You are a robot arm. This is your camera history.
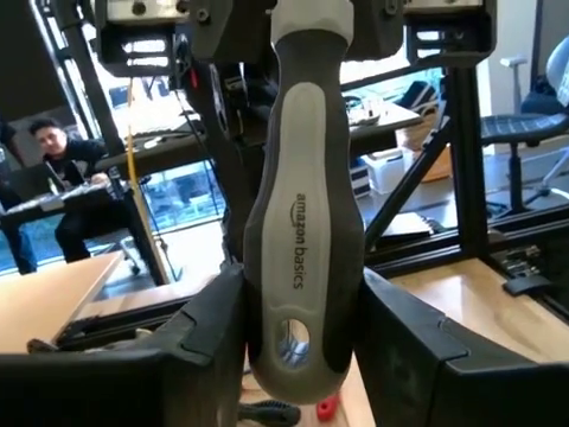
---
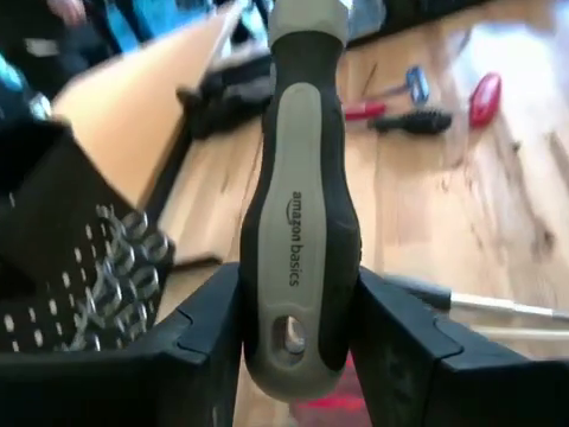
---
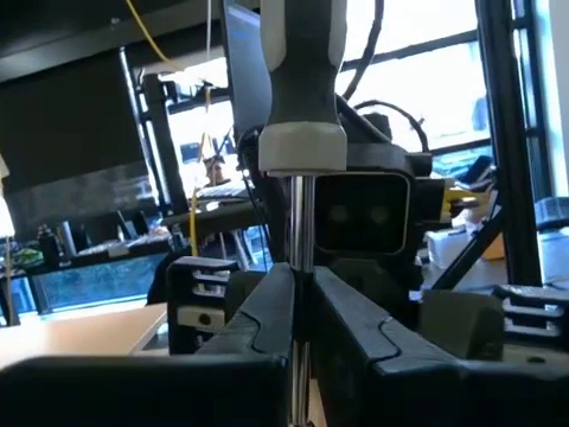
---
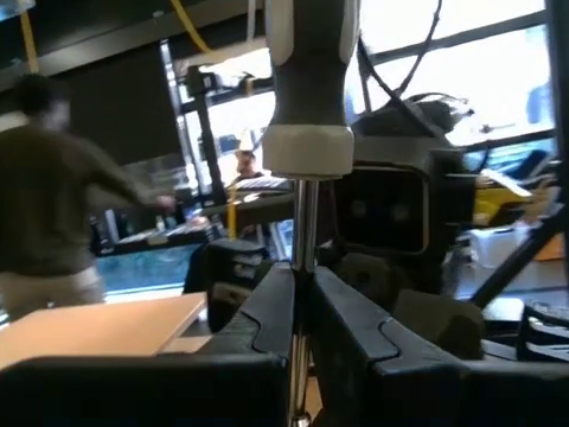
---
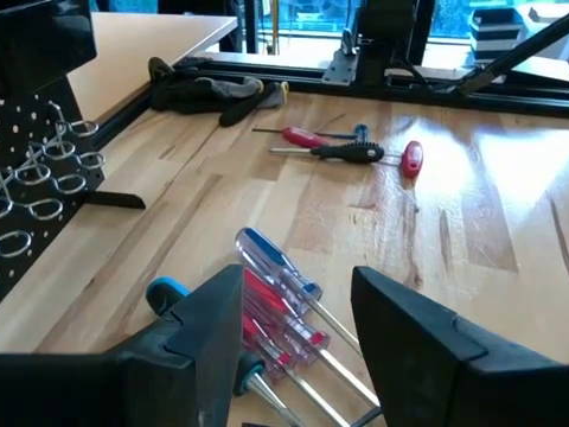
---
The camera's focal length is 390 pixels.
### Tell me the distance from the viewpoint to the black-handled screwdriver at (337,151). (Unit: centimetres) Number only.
53.1

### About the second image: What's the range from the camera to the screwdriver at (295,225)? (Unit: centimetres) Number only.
9.0

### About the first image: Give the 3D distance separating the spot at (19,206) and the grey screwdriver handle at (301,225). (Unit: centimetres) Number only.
237.1

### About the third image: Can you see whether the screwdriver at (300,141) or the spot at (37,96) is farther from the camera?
spot at (37,96)

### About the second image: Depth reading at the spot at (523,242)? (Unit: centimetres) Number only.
32.2

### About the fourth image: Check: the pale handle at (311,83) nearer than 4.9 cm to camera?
nope

